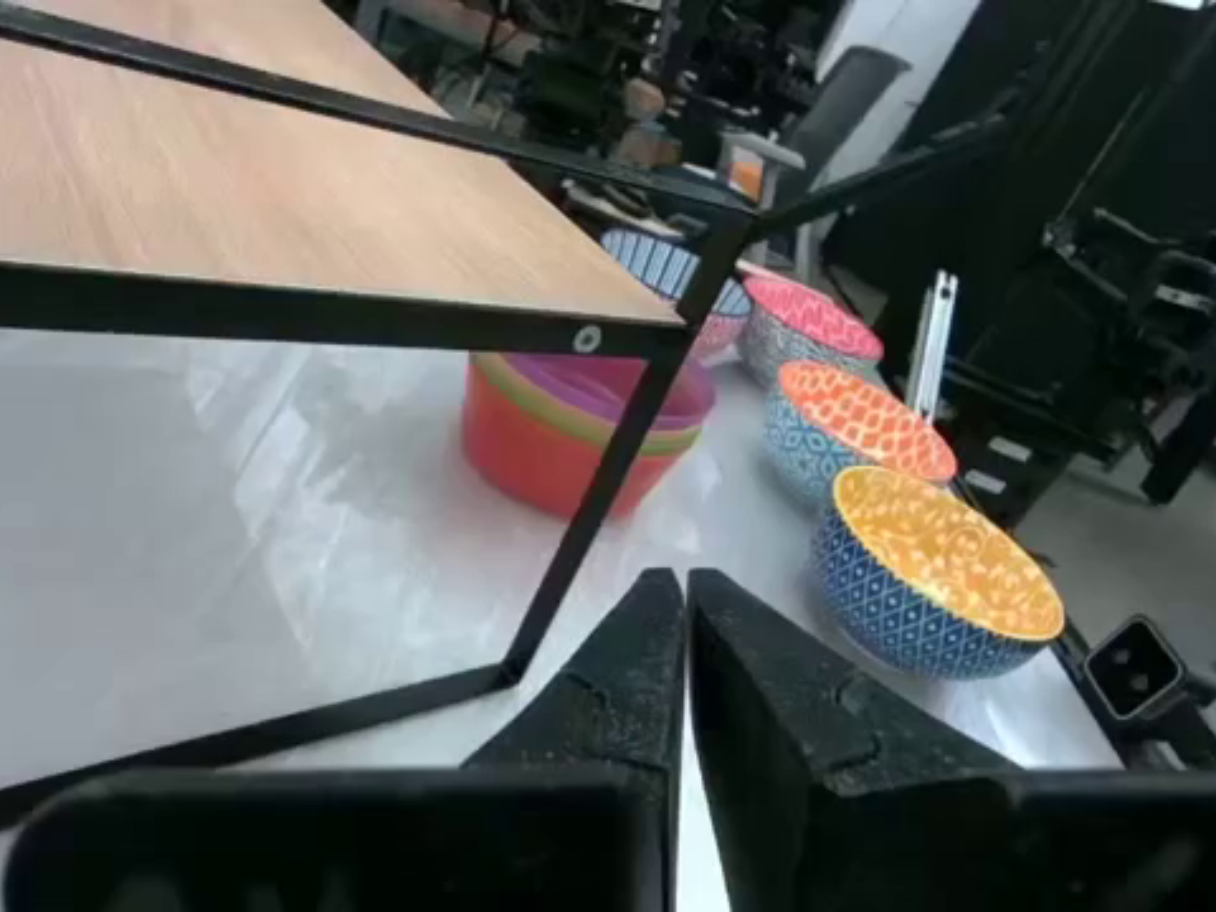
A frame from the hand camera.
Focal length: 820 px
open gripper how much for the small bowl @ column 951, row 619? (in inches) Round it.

4

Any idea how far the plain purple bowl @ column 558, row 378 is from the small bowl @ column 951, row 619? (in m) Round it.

0.19

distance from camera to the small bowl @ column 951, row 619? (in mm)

341

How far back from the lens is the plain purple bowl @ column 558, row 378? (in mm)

343

